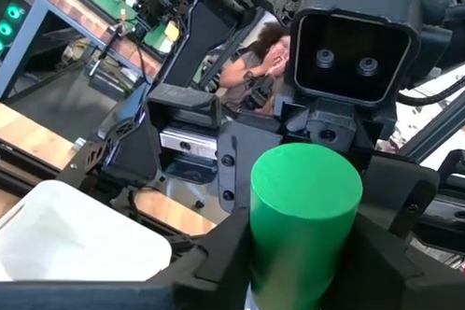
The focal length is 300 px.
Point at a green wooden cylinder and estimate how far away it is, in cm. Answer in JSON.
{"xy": [303, 224], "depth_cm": 7.6}
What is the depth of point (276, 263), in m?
0.09
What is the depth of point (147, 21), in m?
1.40
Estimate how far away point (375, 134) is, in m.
0.14
